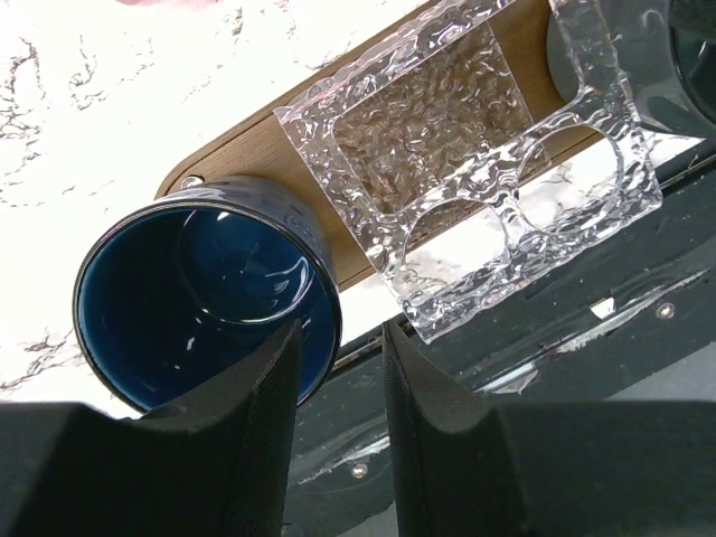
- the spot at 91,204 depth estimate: 23.9 cm.
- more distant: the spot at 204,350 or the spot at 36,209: The spot at 36,209.
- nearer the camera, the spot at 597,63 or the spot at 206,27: The spot at 597,63.
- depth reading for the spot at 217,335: 21.3 cm.
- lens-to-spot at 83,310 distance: 14.4 cm.
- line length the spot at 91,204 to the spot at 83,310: 12.1 cm.
